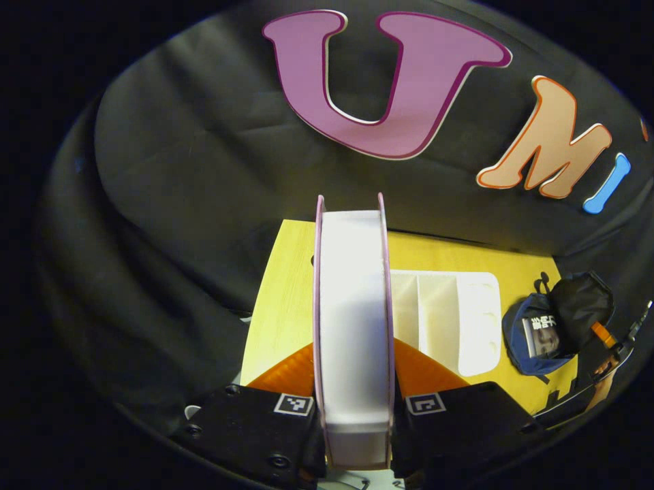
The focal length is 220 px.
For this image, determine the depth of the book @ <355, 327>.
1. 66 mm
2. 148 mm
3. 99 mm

3

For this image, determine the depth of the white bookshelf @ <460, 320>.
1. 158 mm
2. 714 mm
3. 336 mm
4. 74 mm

3

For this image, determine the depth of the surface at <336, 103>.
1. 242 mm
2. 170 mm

1

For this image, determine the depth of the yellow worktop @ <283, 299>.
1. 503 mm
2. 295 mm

1

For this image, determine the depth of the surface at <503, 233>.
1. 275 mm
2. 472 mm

2

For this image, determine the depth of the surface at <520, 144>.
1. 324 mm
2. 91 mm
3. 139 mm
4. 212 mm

4

